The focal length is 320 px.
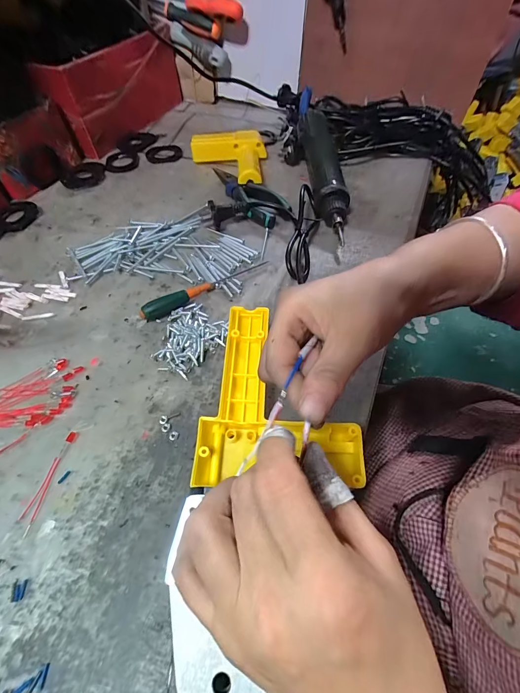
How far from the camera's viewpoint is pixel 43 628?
0.630ft

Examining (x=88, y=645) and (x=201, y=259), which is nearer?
(x=88, y=645)

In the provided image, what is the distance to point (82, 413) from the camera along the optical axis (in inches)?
10.68

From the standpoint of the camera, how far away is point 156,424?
0.26 metres

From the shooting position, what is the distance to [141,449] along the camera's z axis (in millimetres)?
253

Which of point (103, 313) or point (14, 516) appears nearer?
point (14, 516)

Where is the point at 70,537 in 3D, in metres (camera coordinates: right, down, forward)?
(-0.129, 0.130, 0.220)

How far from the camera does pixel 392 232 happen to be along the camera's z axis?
0.40 m

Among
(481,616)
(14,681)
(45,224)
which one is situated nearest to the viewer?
(14,681)

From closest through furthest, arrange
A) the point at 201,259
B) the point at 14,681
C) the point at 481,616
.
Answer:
the point at 14,681 < the point at 481,616 < the point at 201,259

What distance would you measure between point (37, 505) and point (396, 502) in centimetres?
30.2

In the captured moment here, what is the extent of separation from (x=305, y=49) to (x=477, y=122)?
65.44 inches

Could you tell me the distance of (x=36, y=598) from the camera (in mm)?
201

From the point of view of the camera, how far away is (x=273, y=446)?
0.449ft

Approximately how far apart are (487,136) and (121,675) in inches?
92.45

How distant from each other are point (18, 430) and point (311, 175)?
0.42 meters

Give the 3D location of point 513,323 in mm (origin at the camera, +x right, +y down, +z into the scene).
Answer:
(258, -24, 327)

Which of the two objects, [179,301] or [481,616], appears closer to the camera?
[481,616]

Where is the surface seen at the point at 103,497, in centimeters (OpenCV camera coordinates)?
(-11.3, 10.9, 23.3)

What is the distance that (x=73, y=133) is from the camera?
19.58 inches

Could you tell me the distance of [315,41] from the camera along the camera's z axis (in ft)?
1.78

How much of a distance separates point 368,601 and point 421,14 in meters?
0.73

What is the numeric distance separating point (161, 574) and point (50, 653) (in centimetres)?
6.9
